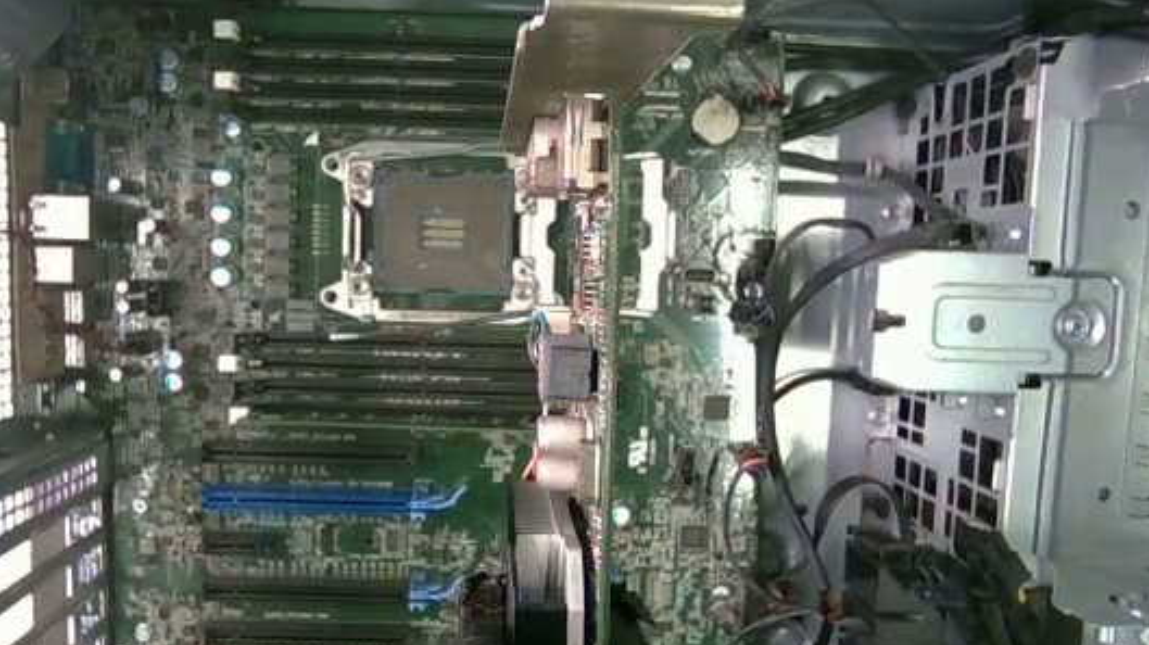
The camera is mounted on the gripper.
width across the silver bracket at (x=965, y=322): 4.8 cm
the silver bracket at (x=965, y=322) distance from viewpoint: 29.2 cm
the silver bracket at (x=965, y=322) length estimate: 8.3 cm
